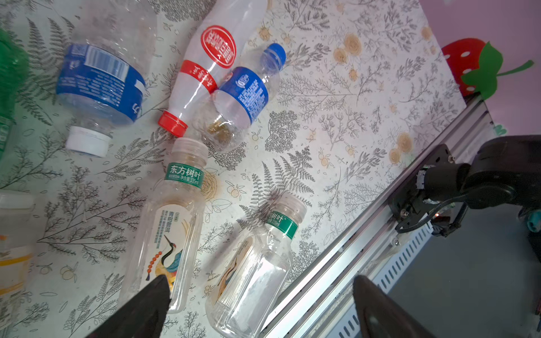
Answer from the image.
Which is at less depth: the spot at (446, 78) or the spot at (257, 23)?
The spot at (257, 23)
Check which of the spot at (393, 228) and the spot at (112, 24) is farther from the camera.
The spot at (393, 228)
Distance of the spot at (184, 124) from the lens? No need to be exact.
225 mm
